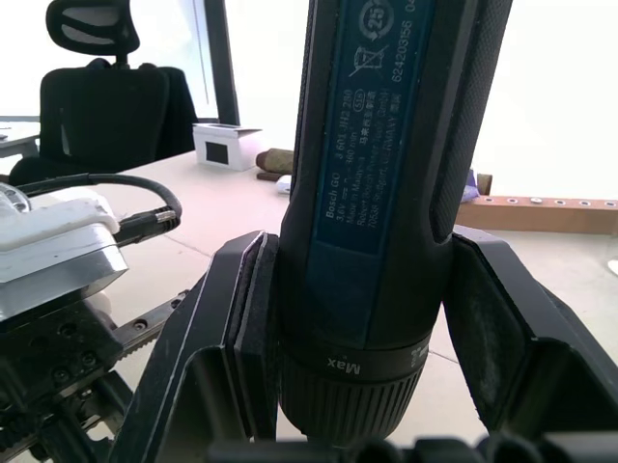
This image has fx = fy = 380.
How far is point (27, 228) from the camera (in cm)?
9.9
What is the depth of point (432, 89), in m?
0.061
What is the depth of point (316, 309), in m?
0.079
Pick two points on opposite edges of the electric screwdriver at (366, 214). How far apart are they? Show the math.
Actual size ≈ 3.2 cm
Endpoints: (289, 205), (453, 226)
Size in pixels = sqrt((453 - 289)^2 + (226 - 205)^2) = 165 px
